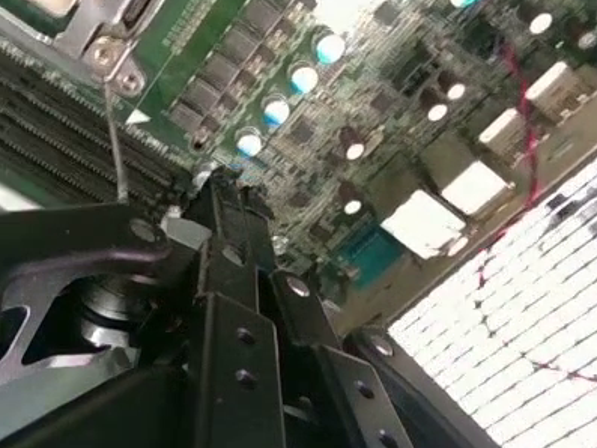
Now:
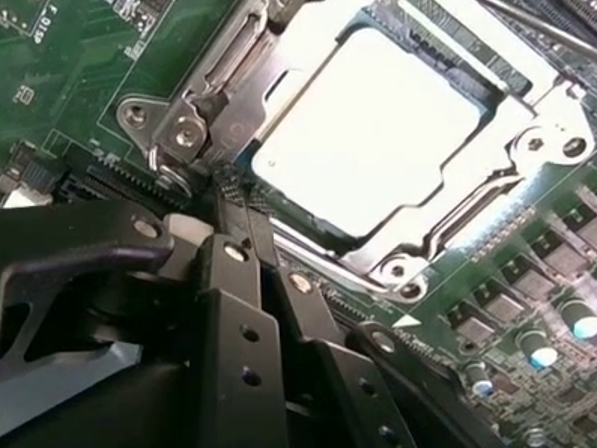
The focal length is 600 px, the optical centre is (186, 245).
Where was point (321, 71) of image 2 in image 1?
out of view
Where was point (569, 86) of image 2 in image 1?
out of view
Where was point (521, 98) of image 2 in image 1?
out of view
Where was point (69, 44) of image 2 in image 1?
out of view
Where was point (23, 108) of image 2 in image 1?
out of view
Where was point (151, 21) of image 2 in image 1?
out of view
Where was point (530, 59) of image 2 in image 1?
out of view
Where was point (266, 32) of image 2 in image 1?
out of view
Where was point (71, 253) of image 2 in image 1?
on the gripper
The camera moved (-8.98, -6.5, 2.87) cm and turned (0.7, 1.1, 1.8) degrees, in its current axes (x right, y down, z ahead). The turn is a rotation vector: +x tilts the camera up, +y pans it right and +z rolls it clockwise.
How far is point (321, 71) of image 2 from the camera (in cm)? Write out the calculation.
In image 1: out of view, so can't triangulate
Depth ≈ 13.3 cm
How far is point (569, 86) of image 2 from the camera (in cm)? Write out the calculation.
In image 1: out of view, so can't triangulate
Depth ≈ 13.6 cm
